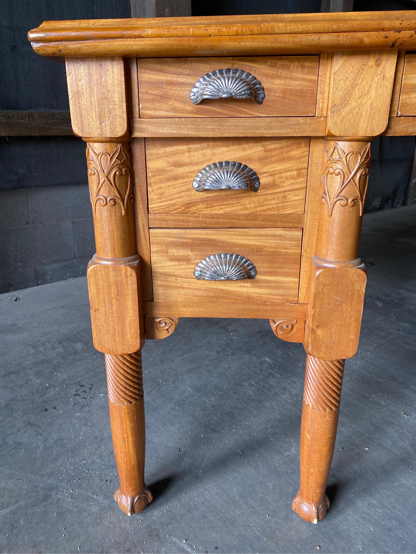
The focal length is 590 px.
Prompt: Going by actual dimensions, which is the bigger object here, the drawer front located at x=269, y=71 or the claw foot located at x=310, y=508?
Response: The drawer front.

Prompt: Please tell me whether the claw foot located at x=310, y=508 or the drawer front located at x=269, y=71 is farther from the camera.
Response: The claw foot.

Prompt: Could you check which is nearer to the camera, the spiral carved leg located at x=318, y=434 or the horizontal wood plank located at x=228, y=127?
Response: The horizontal wood plank.

